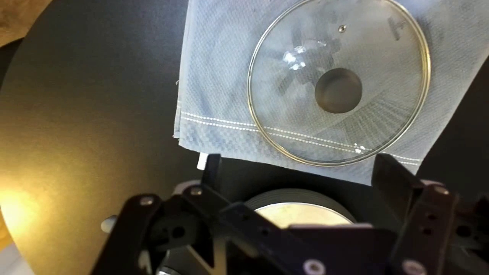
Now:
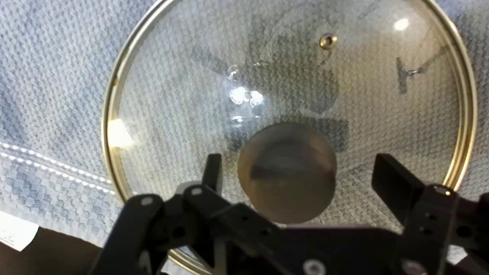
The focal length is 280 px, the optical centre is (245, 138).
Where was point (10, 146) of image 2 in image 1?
[205, 118]
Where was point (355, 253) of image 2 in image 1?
on the gripper
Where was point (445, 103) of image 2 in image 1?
[409, 41]
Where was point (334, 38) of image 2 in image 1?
[345, 26]
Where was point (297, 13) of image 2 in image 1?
[326, 21]
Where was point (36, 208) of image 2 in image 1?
[219, 147]
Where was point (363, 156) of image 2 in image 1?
[375, 78]
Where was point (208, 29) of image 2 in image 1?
[286, 39]
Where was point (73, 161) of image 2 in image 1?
[233, 119]
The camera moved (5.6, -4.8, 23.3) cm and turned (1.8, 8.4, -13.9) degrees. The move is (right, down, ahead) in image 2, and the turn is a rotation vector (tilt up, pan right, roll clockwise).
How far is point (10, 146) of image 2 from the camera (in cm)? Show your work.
Same point in image 1: (205, 118)
Lens distortion: small
Without the rotation = (205, 118) rotated by (-1.8, -8.4, 13.9) degrees = (168, 112)
Disparity in x = 168 - 10 = 158 px
Pixels from centre = 168 - 245 = -77 px
Depth = (focal length × move right - pixels from centre × move ahead) / disparity = (280 × 5.6 - (-77) × 23.3) / 158 = (1568 - (-1794.1)) / 158 = 3362.1 / 158 = 21.3 cm
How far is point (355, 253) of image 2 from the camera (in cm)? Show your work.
Same point in image 1: it moves with the camera, so can't triangulate
Estimated depth ≈ 8.4 cm
